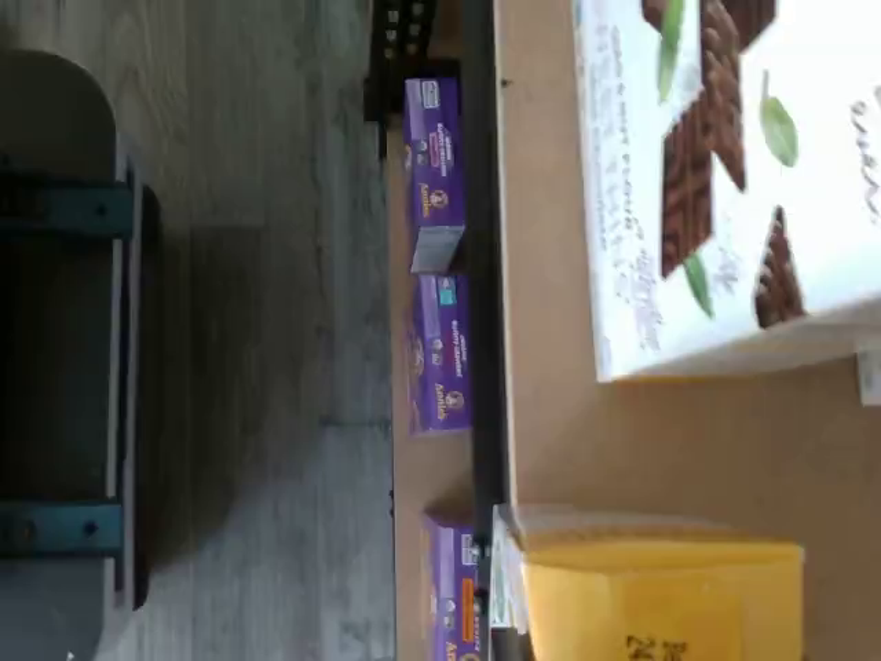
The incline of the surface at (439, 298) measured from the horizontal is 3 degrees.
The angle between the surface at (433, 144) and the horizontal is 4 degrees.
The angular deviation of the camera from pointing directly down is 11 degrees.
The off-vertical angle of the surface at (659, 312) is 1 degree.
